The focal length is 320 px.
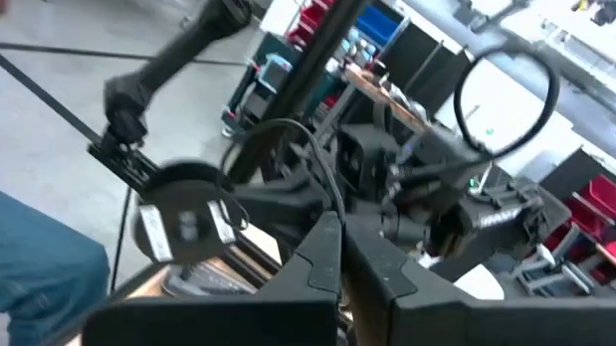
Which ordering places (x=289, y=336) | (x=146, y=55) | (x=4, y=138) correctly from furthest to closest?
1. (x=146, y=55)
2. (x=4, y=138)
3. (x=289, y=336)

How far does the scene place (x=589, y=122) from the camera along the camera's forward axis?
156.75 inches

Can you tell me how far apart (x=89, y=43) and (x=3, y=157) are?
1.492 metres

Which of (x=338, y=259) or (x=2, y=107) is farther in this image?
(x=2, y=107)

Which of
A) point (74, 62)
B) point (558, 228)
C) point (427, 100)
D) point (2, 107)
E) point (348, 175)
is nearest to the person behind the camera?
point (348, 175)

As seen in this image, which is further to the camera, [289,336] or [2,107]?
[2,107]

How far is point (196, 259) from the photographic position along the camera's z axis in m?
0.221

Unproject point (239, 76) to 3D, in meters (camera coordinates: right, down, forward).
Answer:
(-0.824, -1.164, 3.855)

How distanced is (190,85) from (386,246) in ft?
10.347

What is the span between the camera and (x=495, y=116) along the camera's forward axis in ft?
13.834

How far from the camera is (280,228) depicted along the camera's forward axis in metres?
0.257

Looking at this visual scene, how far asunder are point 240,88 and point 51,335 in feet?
7.392

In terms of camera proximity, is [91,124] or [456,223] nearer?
[456,223]

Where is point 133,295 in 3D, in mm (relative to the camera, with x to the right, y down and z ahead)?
(-250, 176, 460)

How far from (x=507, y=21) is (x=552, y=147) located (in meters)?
1.692

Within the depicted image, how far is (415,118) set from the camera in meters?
2.153

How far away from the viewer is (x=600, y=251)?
122.10 inches

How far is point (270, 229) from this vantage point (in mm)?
257

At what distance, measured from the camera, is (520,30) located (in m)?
3.771

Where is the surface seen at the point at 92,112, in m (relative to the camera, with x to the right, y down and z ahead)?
(-1.272, -0.355, 1.887)

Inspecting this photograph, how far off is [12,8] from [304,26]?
248.3 cm

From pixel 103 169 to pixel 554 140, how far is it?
4.839m

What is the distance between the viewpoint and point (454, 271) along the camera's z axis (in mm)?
518
